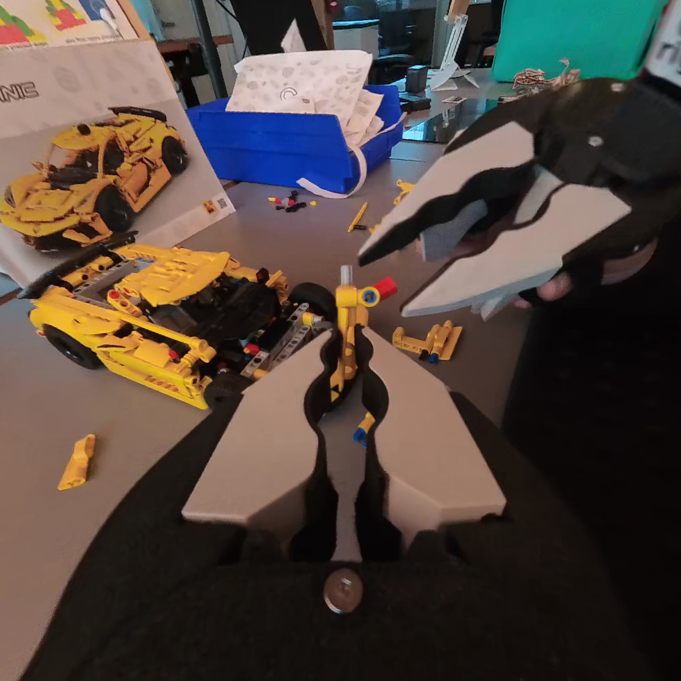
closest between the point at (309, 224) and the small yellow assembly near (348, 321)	the small yellow assembly near (348, 321)
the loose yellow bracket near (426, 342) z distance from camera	259 mm
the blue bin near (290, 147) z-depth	506 mm
